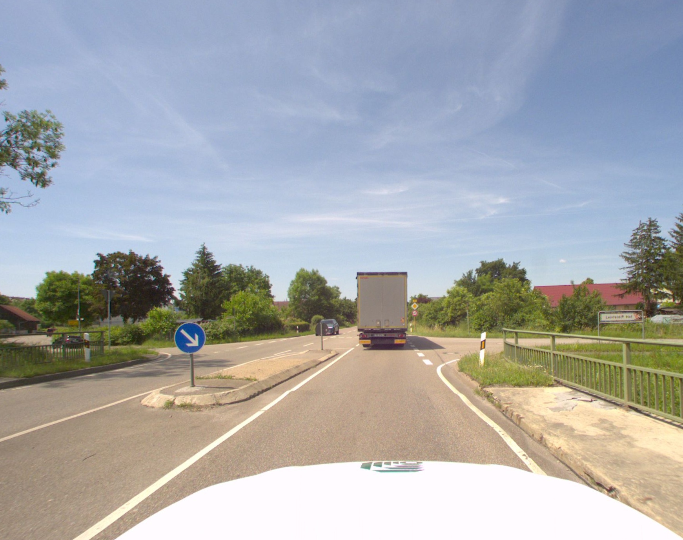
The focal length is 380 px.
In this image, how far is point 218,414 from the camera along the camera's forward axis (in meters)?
6.24

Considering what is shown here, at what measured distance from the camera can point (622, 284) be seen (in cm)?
7309

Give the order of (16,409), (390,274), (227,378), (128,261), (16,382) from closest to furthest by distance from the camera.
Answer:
(16,409)
(227,378)
(16,382)
(390,274)
(128,261)

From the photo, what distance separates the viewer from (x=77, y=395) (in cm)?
829

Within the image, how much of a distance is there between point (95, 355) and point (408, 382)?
11.7 m

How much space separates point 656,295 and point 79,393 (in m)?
89.5

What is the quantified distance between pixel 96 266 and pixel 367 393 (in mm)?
61039

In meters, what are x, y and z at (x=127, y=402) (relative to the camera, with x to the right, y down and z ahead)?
(-3.89, 2.44, 7.29)

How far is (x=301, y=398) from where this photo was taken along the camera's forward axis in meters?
7.26

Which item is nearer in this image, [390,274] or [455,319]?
[390,274]

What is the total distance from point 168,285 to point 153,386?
185 ft

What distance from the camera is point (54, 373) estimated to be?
11.1 meters

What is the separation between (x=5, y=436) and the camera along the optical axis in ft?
17.2

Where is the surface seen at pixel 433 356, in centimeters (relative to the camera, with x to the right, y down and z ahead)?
(382, 351, 1494)

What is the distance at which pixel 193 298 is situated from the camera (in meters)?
67.8

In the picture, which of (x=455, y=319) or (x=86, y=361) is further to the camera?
(x=455, y=319)

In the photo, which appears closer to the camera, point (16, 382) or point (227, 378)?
point (227, 378)

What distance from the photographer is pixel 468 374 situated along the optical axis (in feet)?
28.3

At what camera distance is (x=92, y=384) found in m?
9.89

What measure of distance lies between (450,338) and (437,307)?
1472cm

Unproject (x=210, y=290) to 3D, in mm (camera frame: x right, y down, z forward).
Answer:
(-21385, 3634, 67028)

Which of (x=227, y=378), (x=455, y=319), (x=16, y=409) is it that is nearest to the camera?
(x=16, y=409)

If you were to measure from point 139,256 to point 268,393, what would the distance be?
188 feet
